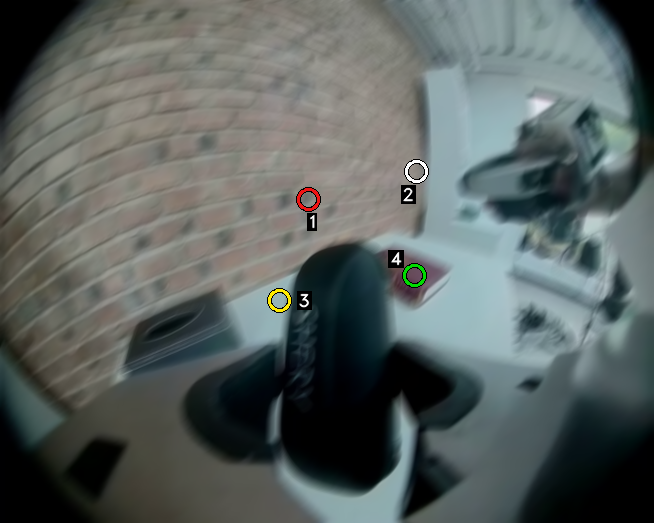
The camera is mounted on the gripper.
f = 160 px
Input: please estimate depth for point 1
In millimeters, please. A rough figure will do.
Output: Roughly 511 mm
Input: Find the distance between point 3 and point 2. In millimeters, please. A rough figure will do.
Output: Roughly 1259 mm
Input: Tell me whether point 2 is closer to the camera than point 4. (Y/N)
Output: N
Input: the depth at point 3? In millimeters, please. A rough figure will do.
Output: Roughly 413 mm
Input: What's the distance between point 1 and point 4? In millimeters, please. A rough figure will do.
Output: Roughly 395 mm
